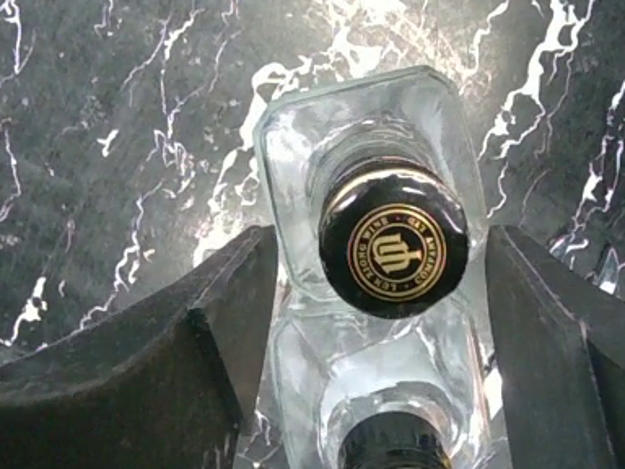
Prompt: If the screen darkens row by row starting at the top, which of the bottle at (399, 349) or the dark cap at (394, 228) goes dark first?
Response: the dark cap

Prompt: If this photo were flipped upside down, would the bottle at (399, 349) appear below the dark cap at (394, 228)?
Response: no

